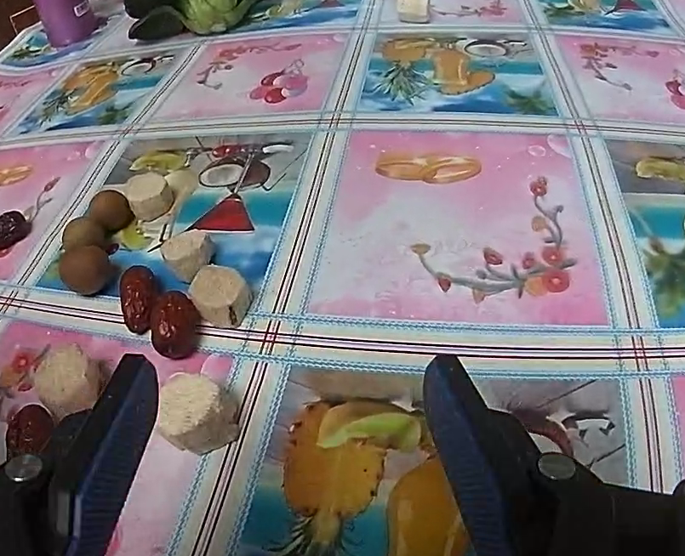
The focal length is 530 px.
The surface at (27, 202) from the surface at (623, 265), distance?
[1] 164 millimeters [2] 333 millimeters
2
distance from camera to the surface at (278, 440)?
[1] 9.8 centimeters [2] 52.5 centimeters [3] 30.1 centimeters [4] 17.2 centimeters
4
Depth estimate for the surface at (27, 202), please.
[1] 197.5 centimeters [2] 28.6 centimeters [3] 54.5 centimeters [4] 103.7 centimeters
2
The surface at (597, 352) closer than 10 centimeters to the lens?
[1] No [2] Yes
1
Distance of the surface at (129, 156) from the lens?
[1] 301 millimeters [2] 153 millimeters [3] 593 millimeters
1
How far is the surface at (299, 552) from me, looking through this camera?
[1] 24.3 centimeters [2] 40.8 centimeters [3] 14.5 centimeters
3
